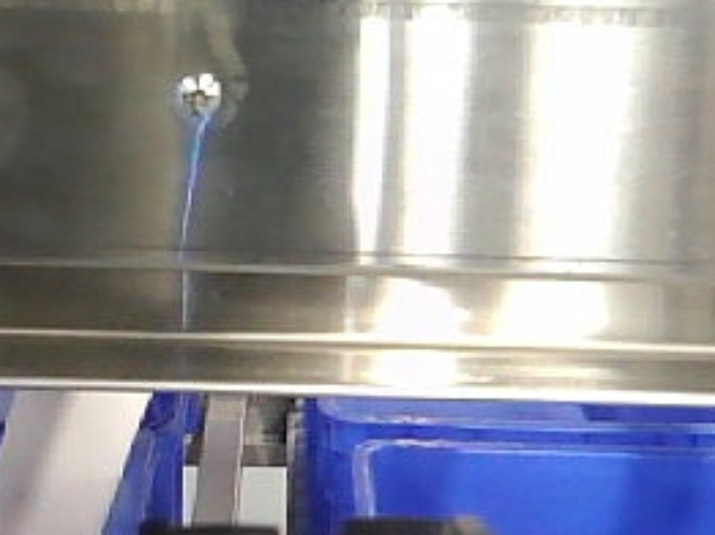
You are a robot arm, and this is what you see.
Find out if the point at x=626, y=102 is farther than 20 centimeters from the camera Yes.
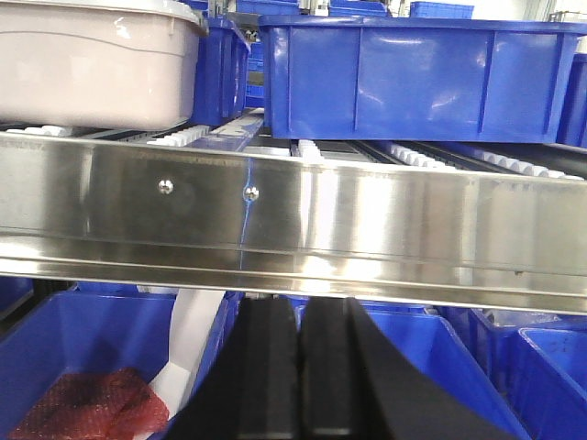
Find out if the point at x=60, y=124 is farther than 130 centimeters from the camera No.
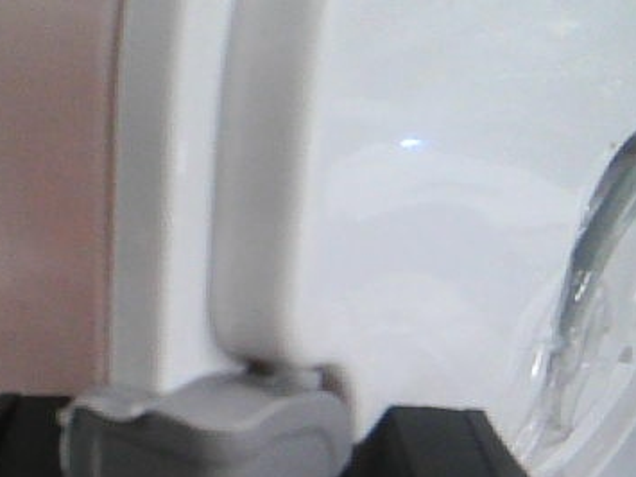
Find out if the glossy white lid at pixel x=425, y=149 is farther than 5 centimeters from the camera Yes.
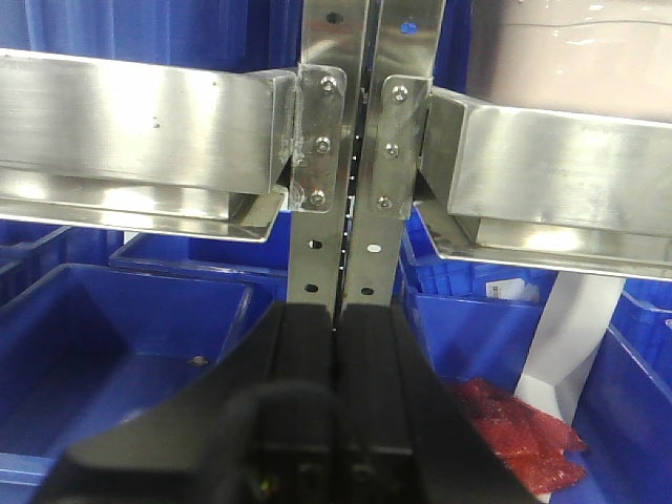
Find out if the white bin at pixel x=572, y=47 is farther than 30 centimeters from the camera Yes.
